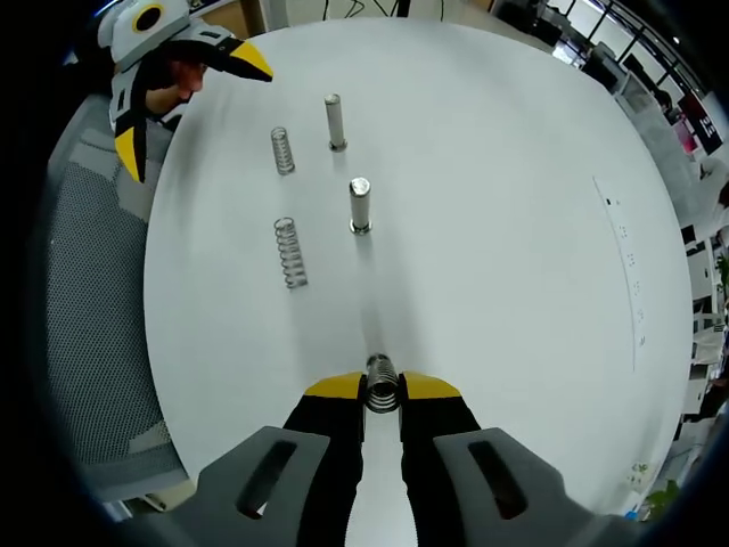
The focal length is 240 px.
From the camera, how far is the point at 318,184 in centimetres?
18.8

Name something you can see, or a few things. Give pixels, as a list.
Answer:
- coiled wire spring (381,382)

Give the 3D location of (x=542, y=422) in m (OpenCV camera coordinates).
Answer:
(0.155, 0.141, 0.148)

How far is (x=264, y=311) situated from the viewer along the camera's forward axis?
163 millimetres

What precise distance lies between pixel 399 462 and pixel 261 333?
0.144 m

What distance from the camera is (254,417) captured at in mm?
143

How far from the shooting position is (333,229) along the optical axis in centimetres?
17.9

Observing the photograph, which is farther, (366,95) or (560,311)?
(366,95)

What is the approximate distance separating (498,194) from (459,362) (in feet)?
0.497

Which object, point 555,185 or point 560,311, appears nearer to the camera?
point 560,311

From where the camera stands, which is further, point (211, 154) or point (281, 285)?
point (211, 154)

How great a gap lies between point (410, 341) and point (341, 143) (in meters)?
0.172

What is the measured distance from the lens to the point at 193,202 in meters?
0.180

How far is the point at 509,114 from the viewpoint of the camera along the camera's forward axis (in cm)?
22.8

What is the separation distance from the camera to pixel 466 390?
0.156 meters

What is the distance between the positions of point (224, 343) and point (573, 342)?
0.308 metres

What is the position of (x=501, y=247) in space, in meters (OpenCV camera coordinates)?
(0.107, -0.018, 0.183)

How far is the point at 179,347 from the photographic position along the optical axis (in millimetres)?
150
